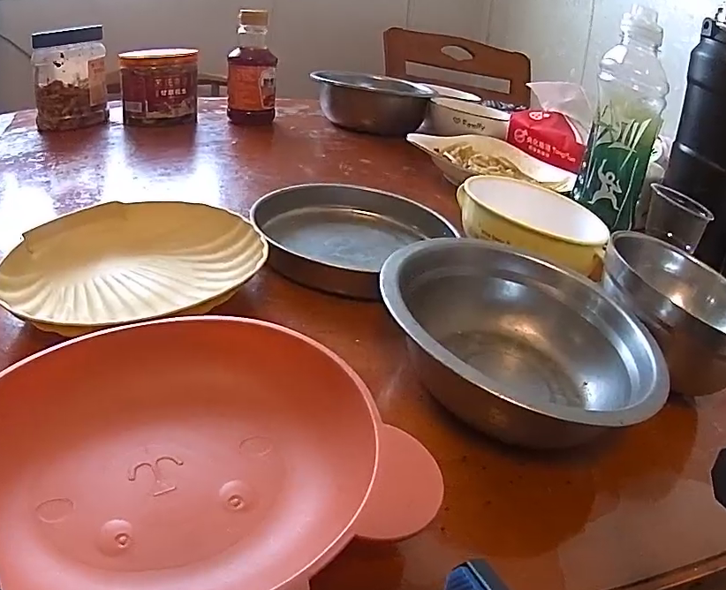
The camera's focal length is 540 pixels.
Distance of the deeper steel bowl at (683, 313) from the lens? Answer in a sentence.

The scene depth at the deeper steel bowl at (683, 313) is 25.0 cm.

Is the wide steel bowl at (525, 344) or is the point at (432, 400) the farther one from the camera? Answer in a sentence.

Between the wide steel bowl at (525, 344) and the point at (432, 400), the one lying at greater depth is the wide steel bowl at (525, 344).

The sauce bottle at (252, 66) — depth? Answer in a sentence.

Relative to the camera, the sauce bottle at (252, 66) sits at a depth of 62.2 cm.

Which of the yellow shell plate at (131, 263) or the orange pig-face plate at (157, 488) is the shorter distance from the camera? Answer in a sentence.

Comparing the yellow shell plate at (131, 263) with the orange pig-face plate at (157, 488), the nearer to the camera is the orange pig-face plate.

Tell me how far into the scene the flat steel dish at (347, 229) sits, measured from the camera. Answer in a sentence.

The scene depth at the flat steel dish at (347, 229) is 39.1 cm.

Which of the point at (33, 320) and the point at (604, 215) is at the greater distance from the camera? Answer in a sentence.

Given the point at (33, 320) and the point at (604, 215), the farther one from the lens is the point at (604, 215).

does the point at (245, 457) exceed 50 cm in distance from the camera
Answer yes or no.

No

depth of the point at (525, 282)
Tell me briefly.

The point at (525, 282) sits 30.3 cm from the camera.

